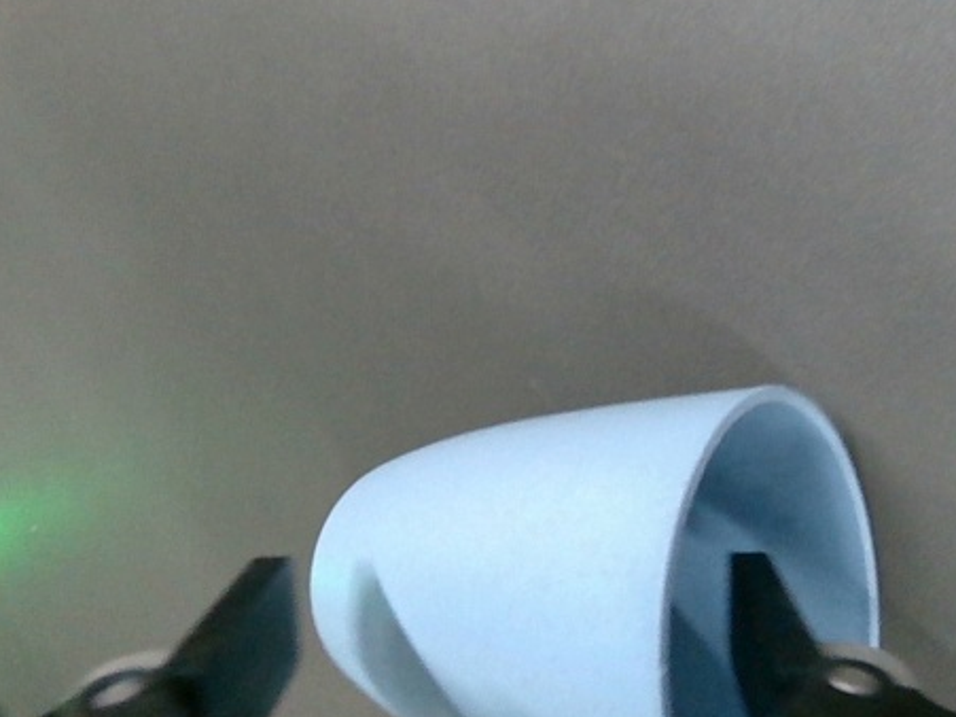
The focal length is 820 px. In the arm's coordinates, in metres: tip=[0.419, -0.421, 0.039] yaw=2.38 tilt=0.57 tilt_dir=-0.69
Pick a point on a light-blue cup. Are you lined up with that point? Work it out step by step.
Light-blue cup: pixel (560, 592)
Going straight down, the gripper lands at: (514, 614)
Error right in the image ≈ 0.028 m
Error up in the image ≈ 0.023 m
Image right, in the arm's axes = (cos(yaw), sin(yaw)) = (cos(2.38), sin(2.38)) = (-0.724, 0.690)
Image up, in the arm's axes = (-sin(yaw), cos(yaw)) = (-0.690, -0.724)
Move = error right * image right + error up * image up = 0.028 * (-0.724, 0.690) + 0.023 * (-0.690, -0.724) = (-0.036, 0.003) m
New position = tip + move = (0.419, -0.421) + (-0.036, 0.003) = (0.383, -0.418) m
Distance to move = sqrt((-0.036)^2 + 0.003^2) = 0.036 m
Lined up (within 0.02 m)? 0.036 >= 0.02, so no
